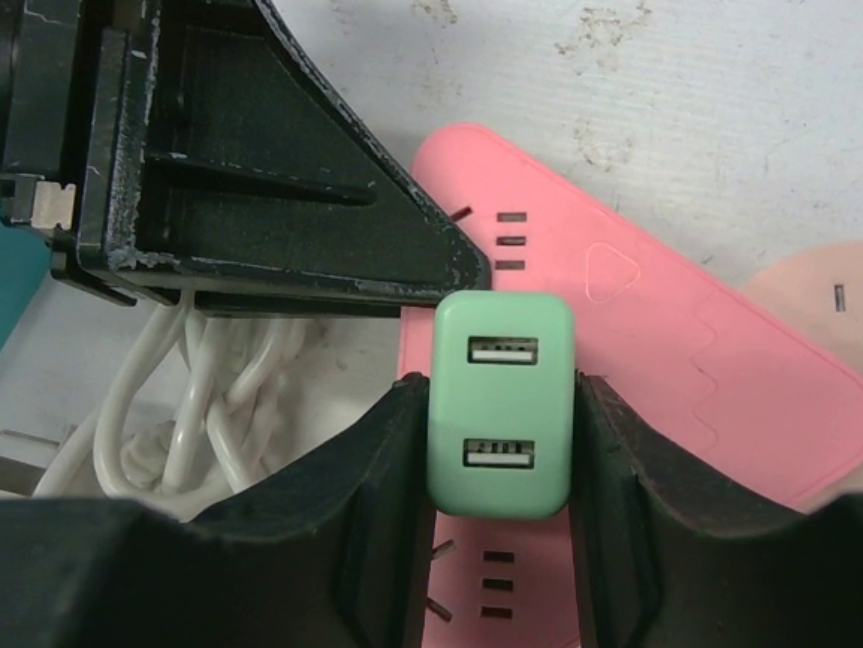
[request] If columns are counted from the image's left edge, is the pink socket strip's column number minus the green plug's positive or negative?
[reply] Positive.
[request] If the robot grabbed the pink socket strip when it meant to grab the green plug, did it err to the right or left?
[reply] Right.
